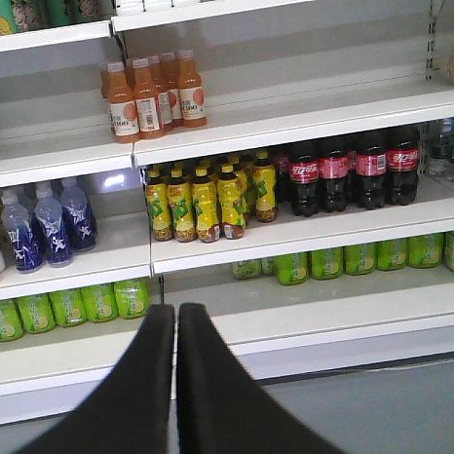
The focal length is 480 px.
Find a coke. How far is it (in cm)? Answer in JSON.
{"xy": [403, 153], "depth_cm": 127.6}
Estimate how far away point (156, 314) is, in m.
0.111
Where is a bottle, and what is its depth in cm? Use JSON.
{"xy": [304, 161], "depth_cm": 131.0}
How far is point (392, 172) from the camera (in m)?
1.313
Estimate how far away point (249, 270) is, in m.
1.571
